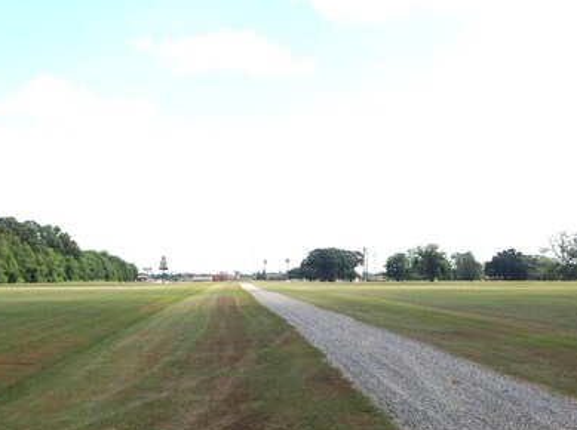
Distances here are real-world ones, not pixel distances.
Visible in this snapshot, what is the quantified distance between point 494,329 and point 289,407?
702 inches

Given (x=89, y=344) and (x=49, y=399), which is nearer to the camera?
(x=49, y=399)

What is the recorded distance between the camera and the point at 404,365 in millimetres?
16520

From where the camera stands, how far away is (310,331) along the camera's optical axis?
25.5 meters

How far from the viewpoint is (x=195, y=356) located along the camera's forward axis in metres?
18.5

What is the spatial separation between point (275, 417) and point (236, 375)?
450 centimetres

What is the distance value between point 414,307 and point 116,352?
2801 centimetres

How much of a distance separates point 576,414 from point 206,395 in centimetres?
708

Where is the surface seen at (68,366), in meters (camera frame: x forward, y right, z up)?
(16.66, -6.05, -4.20)

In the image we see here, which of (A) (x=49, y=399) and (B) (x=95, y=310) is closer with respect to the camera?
(A) (x=49, y=399)

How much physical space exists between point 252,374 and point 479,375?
18.2ft

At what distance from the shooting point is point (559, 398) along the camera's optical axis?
12599 mm

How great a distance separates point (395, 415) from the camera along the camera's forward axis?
425 inches

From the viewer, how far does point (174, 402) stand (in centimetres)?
1205

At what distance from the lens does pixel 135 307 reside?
139ft

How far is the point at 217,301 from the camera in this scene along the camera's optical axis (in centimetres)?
5104

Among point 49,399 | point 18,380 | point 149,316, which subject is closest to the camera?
point 49,399

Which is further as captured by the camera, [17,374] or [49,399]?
[17,374]

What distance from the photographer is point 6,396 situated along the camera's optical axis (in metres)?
13.0

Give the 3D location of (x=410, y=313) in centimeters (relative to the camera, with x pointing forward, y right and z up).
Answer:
(3721, 728, -598)

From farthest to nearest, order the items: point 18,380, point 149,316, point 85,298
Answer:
point 85,298 > point 149,316 > point 18,380

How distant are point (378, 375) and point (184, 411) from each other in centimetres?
547

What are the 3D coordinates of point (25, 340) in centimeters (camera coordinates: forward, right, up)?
(2225, -966, -463)
